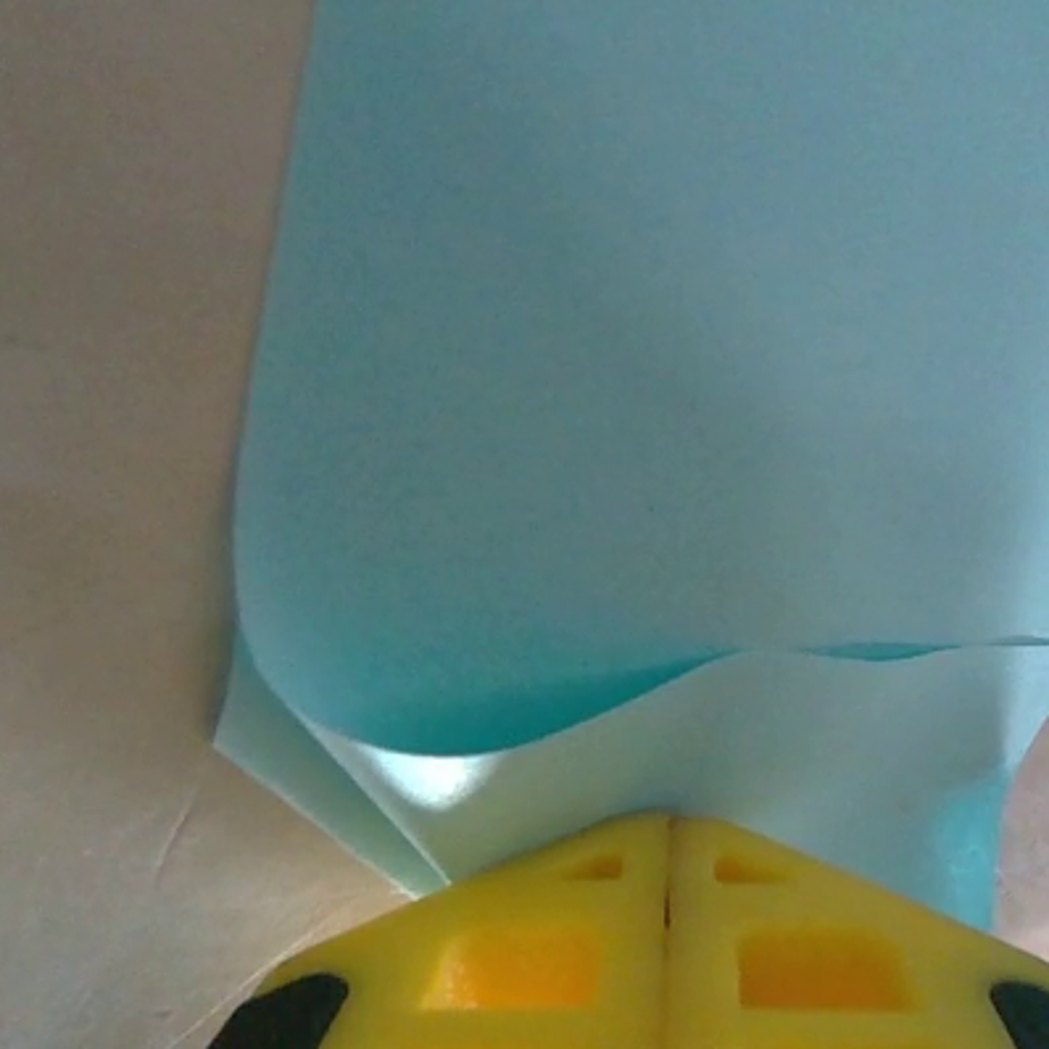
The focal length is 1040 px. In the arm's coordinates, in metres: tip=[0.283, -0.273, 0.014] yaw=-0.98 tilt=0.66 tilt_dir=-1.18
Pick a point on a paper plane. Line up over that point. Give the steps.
Paper plane: pixel (834, 246)
Spot straight below the gripper: (656, 855)
Error right in the image ≈ 0.015 m
Error up in the image ≈ 0.055 m
Image right, in the arm's axes = (cos(yaw), sin(yaw)) = (cos(-0.98), sin(-0.98)) = (0.557, -0.830)
Image up, in the arm's axes = (-sin(yaw), cos(yaw)) = (0.830, 0.557)
Move = error right × image right + error up × image up = 0.015 × (0.557, -0.830) + 0.055 × (0.830, 0.557) = (0.054, 0.018) m
New position = tip + move = (0.283, -0.273) + (0.054, 0.018) = (0.337, -0.255) m
Length of the move = √(0.054² + 0.018²) = 0.057 m
Lined up to begin with (within 0.02 m)? 0.057 ≥ 0.02, so no
